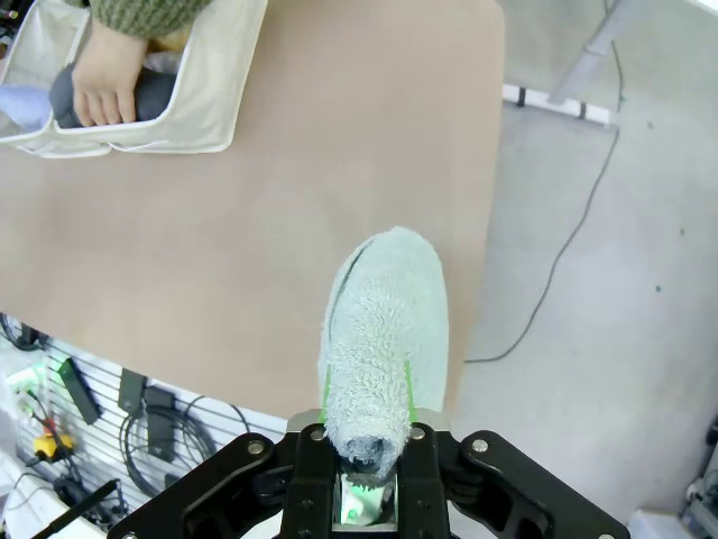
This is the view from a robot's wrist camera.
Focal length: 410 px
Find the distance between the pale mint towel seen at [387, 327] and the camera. 5.5 inches
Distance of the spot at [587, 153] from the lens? 48.5 inches
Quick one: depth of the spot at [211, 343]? 20.3 inches
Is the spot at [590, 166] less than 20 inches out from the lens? no
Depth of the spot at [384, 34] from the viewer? 17.9 inches
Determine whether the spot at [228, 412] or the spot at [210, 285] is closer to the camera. the spot at [210, 285]
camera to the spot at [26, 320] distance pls 23.4 inches
